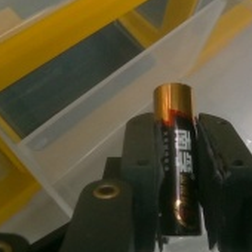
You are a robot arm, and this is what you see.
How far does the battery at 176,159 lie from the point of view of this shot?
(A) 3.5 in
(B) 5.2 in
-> (A) 3.5 in
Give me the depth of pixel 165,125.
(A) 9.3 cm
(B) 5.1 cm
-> (A) 9.3 cm
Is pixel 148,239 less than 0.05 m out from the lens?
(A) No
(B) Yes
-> (A) No
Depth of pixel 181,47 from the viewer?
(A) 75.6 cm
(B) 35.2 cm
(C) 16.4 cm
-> (C) 16.4 cm
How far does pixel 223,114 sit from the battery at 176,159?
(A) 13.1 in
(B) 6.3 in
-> (B) 6.3 in
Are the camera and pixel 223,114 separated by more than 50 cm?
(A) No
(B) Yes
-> (A) No
